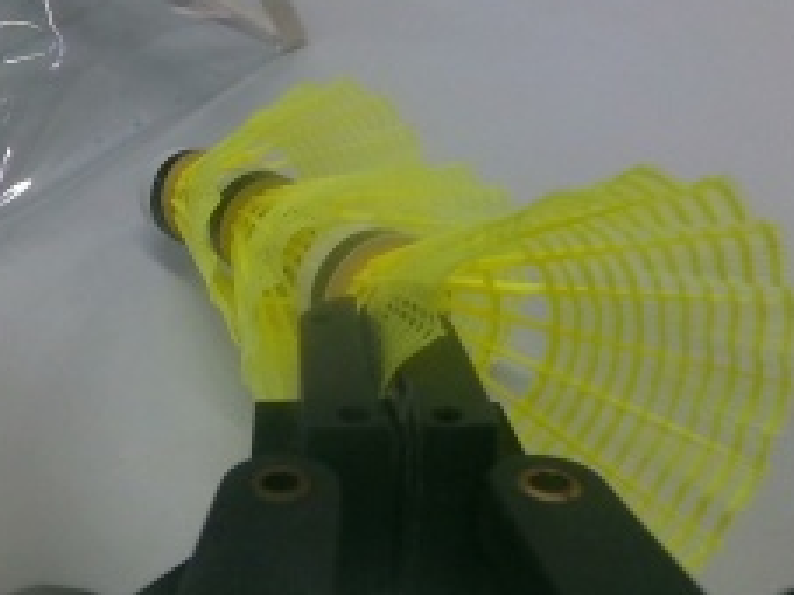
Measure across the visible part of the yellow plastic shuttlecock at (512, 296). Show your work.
Actual size ≈ 15.4 cm
Edges: (172, 165), (788, 403)
Apparent size = √((788 - 172)² + (403 - 165)²) = 660 px
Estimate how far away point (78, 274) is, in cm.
22.6
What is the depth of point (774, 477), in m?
0.140
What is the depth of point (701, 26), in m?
0.254
